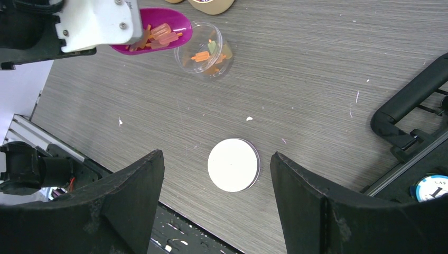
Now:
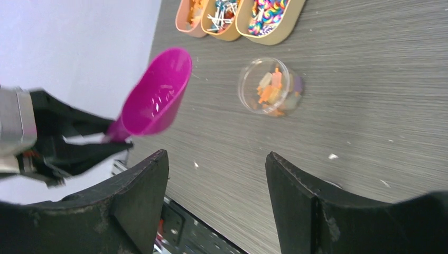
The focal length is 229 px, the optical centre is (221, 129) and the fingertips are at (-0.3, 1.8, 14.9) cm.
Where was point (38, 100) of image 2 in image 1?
out of view
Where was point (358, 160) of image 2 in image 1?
[267, 122]
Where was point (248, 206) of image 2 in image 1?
[170, 161]
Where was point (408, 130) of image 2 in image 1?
[305, 101]
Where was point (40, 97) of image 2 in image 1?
out of view
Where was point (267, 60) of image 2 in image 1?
[206, 24]
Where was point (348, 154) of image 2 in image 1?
[261, 117]
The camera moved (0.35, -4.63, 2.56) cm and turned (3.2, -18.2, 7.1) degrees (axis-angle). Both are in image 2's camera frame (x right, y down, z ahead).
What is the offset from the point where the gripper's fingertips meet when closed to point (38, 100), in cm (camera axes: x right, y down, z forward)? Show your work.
Match in image 1: out of view, so can't triangulate
Estimated depth ≈ 20.9 cm
Right of the camera ≈ -16.9 cm
Down from the camera ≈ -2.7 cm
Offset = (right, down, depth) − fingertips = (-16.9, -2.7, 20.9) − (-0.3, 1.8, 14.9) = (-16.6, -4.5, 6.0) cm
Would the fingertips close on that exact spot? no
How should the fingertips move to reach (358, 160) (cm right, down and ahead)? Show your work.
Match in image 1: (267, 122)
Lens distortion: small
With the camera's turn undone = (267, 122) rotated by (-3.2, 18.2, -7.1) degrees = (350, 124)
Disparity in y = 124 − 160 = -36 px
Pixels from centre = 124 − 129 = -5 px
Depth = (focal length × move down − pixels from centre × move ahead) ÷ disparity = (229 × (-4.63) − (-5) × 2.56) ÷ (-36) = (-1060.27 − (-12.8)) ÷ (-36) = -1047.47 ÷ (-36) = 29.1 cm
Right of the camera ≈ 17.6 cm
Down from the camera ≈ 3.9 cm
Offset = (right, down, depth) − fingertips = (17.6, 3.9, 29.1) − (-0.3, 1.8, 14.9) = (17.9, 2.1, 14.2) cm
Would the fingertips close on that exact spot? no
